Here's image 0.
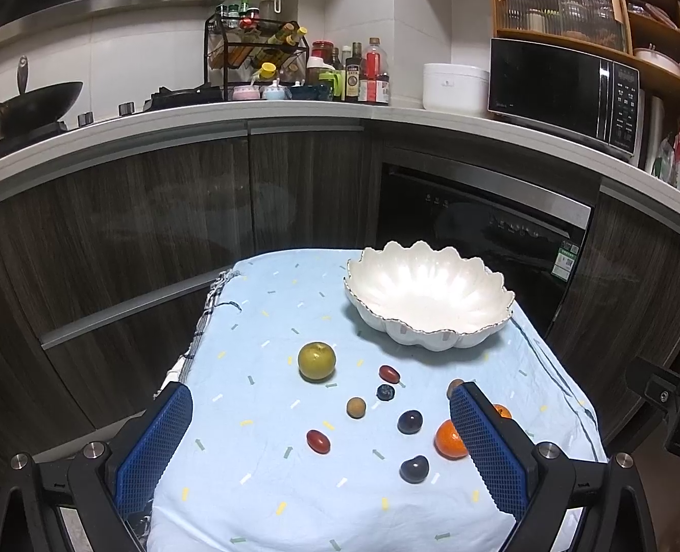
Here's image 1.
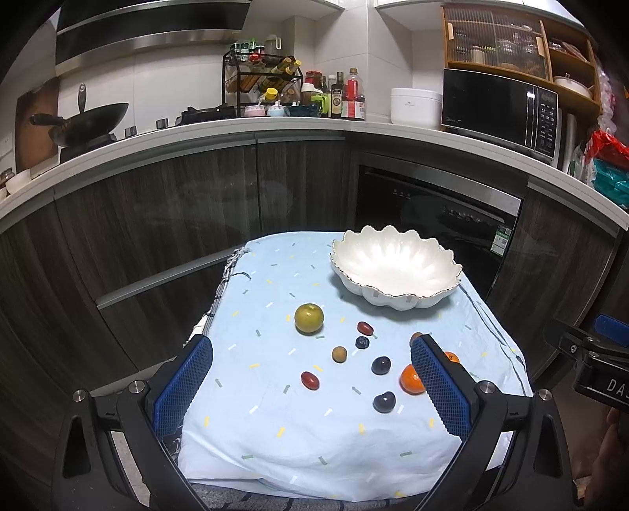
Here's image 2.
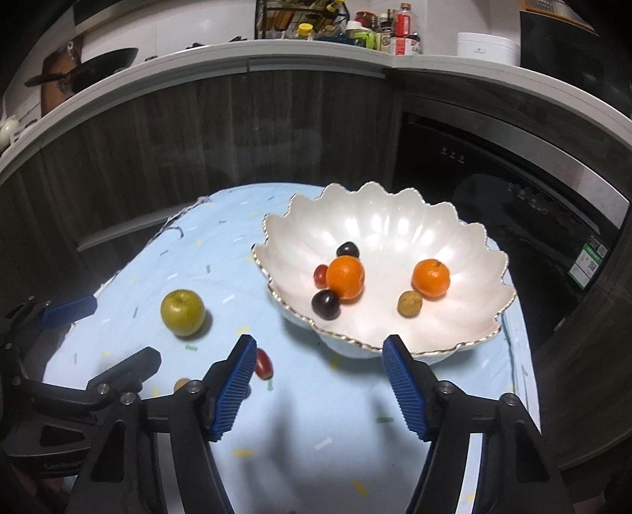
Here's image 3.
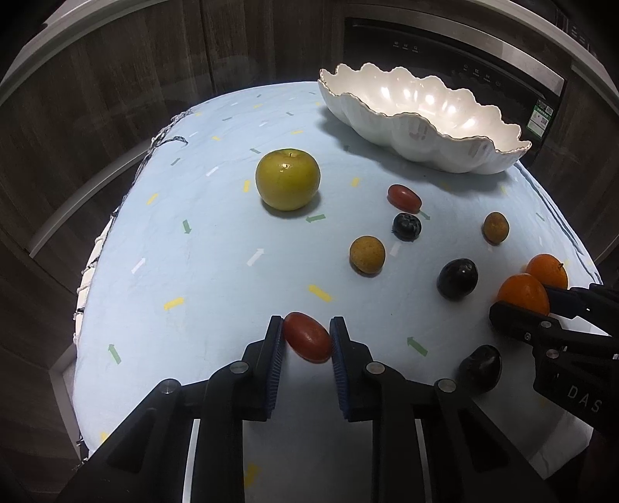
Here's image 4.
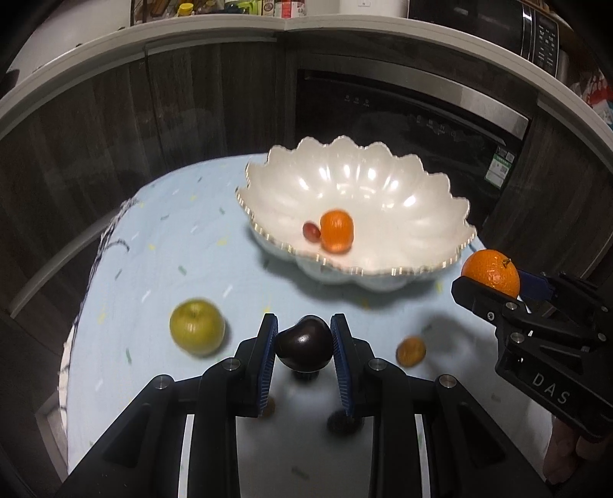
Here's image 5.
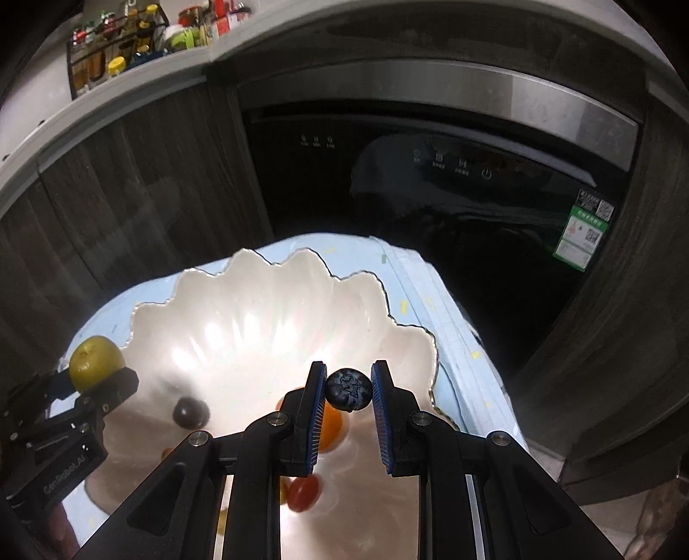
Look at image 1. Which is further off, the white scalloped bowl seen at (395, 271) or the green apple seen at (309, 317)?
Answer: Measured from the camera, the farther of the white scalloped bowl seen at (395, 271) and the green apple seen at (309, 317) is the white scalloped bowl.
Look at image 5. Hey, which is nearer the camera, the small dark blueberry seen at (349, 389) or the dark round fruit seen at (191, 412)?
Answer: Looking at the small dark blueberry seen at (349, 389) and the dark round fruit seen at (191, 412), the camera sits closer to the small dark blueberry.
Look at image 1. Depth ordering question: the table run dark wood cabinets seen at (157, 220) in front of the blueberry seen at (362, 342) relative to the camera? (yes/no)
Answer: no
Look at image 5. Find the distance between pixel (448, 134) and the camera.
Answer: The z-distance from the camera to pixel (448, 134) is 8.8 inches.
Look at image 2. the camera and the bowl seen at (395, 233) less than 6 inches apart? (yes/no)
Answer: no
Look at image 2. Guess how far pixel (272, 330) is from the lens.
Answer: Measured from the camera, pixel (272, 330) is 9.3 inches away.
